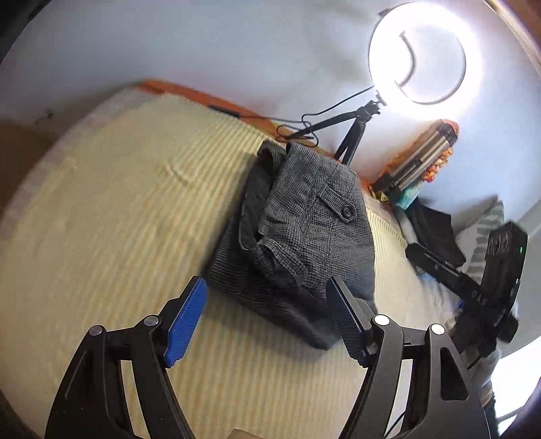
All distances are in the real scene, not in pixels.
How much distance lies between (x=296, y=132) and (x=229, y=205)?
25.4 cm

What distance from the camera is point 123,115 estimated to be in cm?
22.5

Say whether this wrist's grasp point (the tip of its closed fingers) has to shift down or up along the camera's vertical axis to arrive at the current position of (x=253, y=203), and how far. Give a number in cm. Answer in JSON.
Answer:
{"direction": "up", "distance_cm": 5.6}

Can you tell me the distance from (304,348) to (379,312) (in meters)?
0.168

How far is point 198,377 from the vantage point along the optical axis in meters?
0.133

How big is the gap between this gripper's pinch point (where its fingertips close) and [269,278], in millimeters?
47

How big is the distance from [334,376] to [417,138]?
52.4 cm

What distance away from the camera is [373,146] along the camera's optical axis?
0.434m

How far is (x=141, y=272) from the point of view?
0.155 m

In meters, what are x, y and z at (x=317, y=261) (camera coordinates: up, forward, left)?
(-0.038, 0.195, -0.048)

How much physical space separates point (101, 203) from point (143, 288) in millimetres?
100

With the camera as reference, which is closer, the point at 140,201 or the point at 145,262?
the point at 145,262

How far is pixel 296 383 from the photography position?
0.165 meters

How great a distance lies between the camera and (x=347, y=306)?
0.083 meters

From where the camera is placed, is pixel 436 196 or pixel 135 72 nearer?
pixel 135 72

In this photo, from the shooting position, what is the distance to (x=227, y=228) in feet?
0.683

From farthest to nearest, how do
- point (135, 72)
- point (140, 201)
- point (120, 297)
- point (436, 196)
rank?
1. point (436, 196)
2. point (135, 72)
3. point (140, 201)
4. point (120, 297)

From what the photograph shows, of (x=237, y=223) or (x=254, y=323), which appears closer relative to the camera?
(x=254, y=323)

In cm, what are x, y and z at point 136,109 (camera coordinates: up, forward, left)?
(17.9, 24.3, 20.9)

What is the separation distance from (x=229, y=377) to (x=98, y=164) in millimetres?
266

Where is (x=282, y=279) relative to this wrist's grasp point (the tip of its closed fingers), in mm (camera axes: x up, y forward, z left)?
(-14, 44, -13)

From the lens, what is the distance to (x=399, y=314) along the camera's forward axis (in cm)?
30.6

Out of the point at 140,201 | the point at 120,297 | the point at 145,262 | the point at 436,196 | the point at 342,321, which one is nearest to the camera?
the point at 342,321

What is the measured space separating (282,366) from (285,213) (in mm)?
165

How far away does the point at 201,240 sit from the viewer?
201 millimetres

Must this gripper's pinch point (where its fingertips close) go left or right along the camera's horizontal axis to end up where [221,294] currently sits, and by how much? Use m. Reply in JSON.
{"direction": "left", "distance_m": 0.043}

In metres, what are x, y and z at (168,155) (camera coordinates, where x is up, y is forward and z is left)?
(0.085, 0.231, 0.126)
